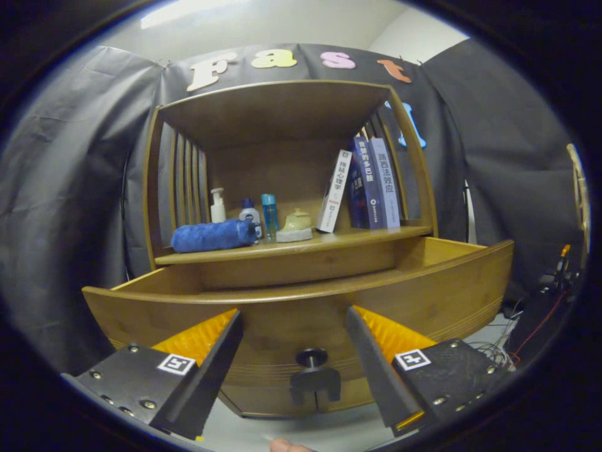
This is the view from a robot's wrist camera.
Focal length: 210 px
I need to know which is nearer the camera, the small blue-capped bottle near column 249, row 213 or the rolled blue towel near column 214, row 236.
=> The rolled blue towel.
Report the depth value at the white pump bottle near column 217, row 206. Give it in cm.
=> 57.6 centimeters.
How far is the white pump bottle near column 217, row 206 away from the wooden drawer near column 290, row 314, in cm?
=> 51.6 centimeters.
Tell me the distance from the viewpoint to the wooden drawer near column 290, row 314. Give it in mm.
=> 143 millimeters.
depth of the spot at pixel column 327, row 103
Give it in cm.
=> 43.0 centimeters.
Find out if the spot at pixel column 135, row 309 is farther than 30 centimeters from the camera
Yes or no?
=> No.
